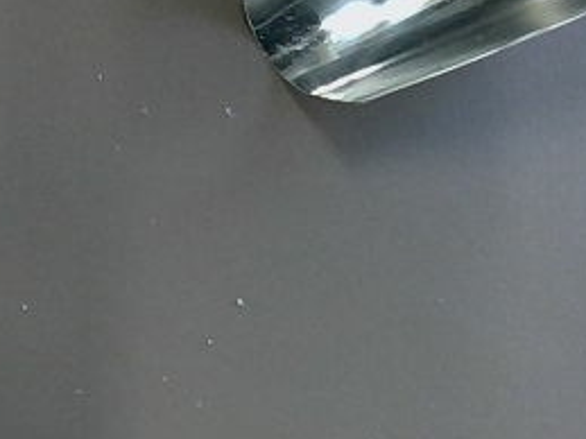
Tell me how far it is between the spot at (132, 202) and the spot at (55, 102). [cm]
~4.2 centimetres
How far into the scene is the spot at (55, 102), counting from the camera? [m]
~0.344 metres
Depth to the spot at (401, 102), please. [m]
~0.354 metres
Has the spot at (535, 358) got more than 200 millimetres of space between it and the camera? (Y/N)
Y
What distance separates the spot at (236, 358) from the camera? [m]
~0.344 metres
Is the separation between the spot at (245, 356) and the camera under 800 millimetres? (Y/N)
Y
